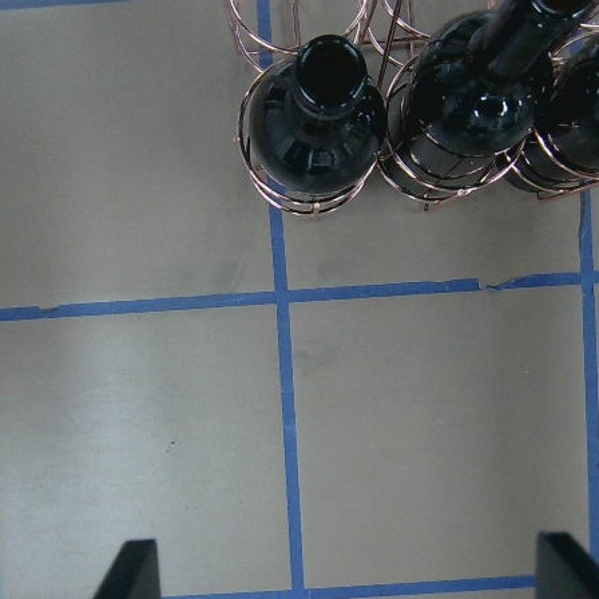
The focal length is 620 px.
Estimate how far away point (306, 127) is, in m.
0.292
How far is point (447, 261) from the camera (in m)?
0.479
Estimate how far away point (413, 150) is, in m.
0.353
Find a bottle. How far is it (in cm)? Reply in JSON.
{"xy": [318, 112], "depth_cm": 23.9}
